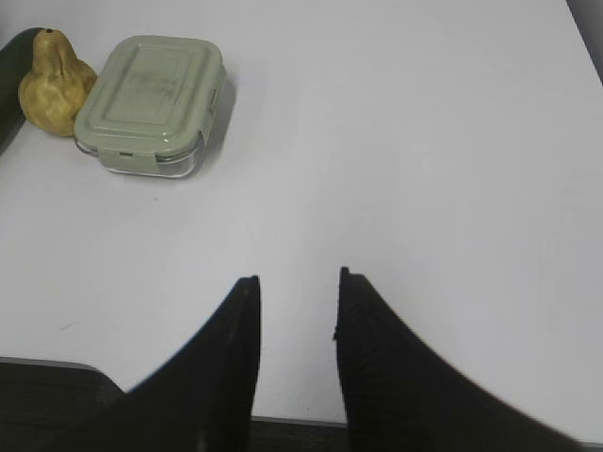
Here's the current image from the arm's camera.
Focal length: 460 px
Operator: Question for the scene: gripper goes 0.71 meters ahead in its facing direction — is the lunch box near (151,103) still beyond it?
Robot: no
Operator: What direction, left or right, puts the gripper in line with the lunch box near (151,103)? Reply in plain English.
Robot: For alignment with the lunch box near (151,103), the direction of travel is left.
